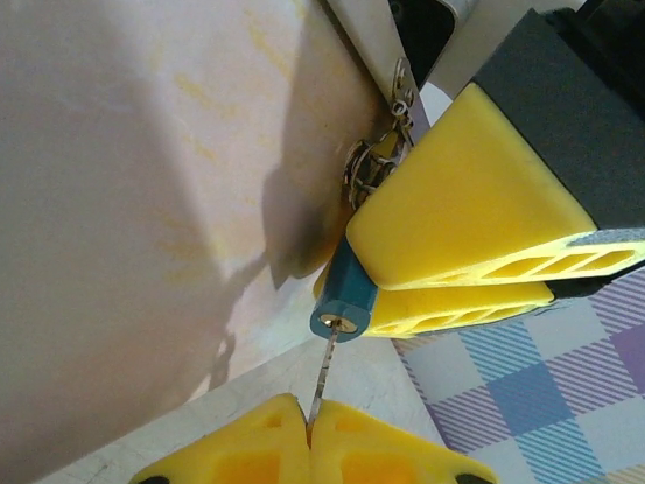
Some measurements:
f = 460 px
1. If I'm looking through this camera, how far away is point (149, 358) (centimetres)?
Point (149, 358) sits about 7.7 cm away.
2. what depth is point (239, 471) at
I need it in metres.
Around 0.072 m.
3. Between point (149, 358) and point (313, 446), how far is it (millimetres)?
approx 31 mm
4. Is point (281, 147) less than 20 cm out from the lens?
yep
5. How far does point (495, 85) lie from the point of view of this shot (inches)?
Its depth is about 3.3 in.
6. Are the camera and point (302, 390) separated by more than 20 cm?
yep
